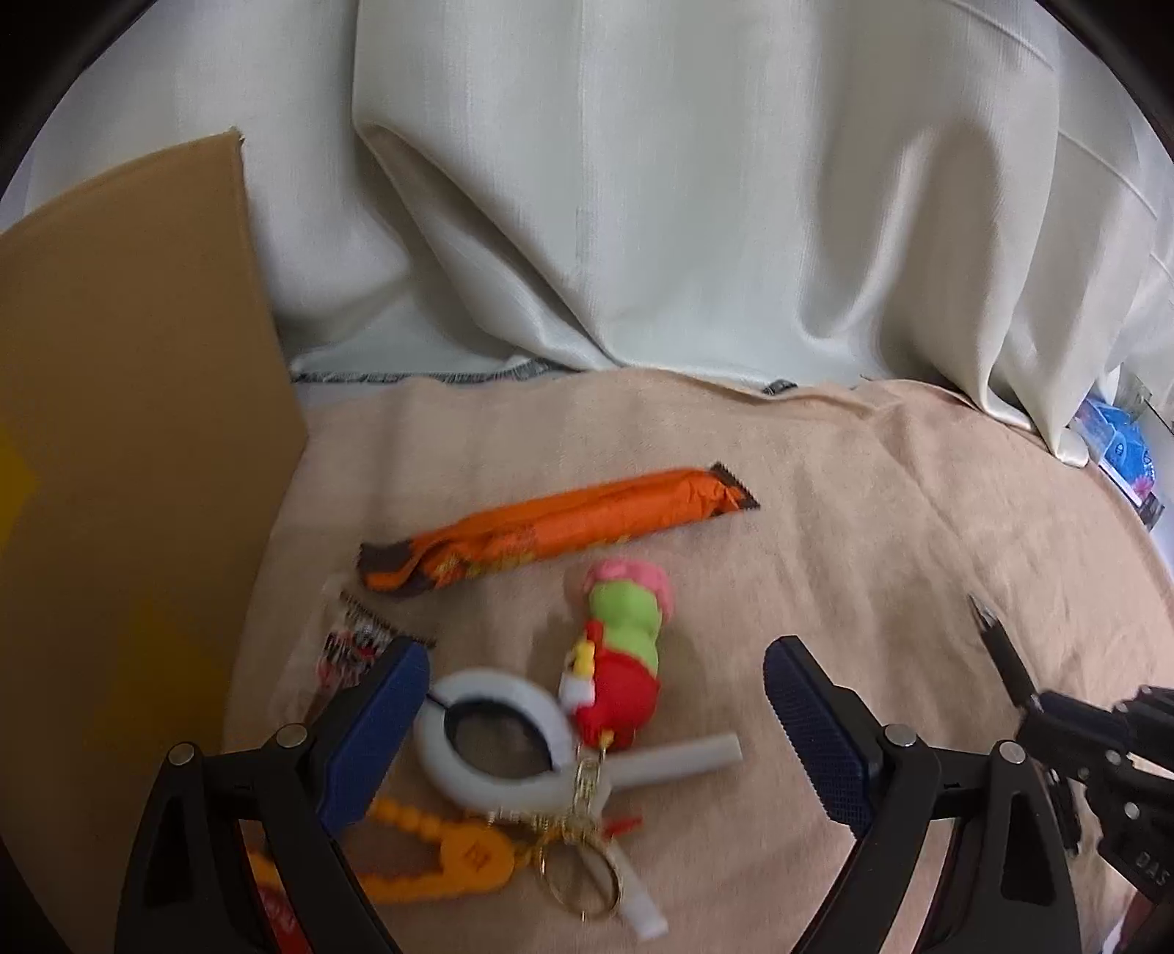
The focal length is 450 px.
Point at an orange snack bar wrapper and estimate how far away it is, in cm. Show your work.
Position in the image: (515, 534)
Opposite edges: (548, 497), (562, 554)
Span in the image = √((562 - 548)² + (554 - 497)²) = 59 px
Physical span ≈ 2.0 cm
Depth = focal length × physical span / span in the image = 450 × 2.0 / 59 = 15.3 cm
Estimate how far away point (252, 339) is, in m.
0.135
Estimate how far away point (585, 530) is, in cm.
15.0
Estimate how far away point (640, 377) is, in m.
0.242
